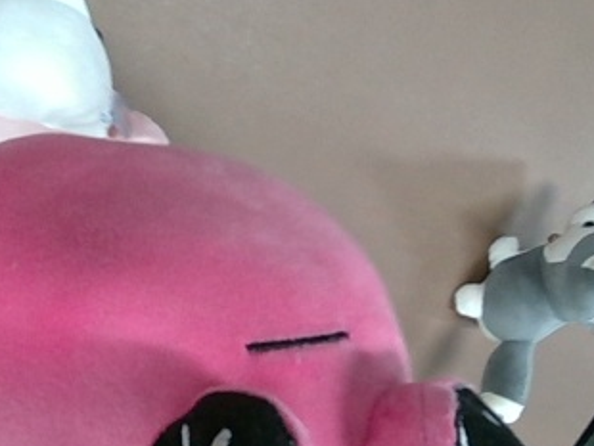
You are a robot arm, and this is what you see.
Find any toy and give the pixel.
column 68, row 351
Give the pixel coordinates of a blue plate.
No blue plate in this image
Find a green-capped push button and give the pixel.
Can't see any green-capped push button
